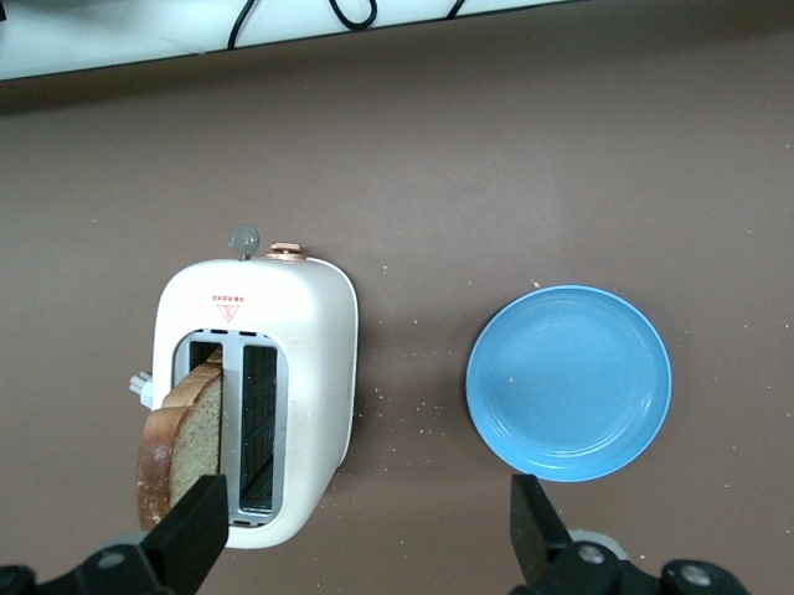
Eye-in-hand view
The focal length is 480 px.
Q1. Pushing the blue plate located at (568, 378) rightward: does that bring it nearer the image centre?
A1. no

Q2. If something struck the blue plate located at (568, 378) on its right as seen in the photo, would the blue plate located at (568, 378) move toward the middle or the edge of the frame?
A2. the middle

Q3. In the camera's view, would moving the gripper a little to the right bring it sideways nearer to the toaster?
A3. no

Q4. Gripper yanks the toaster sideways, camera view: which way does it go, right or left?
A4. right

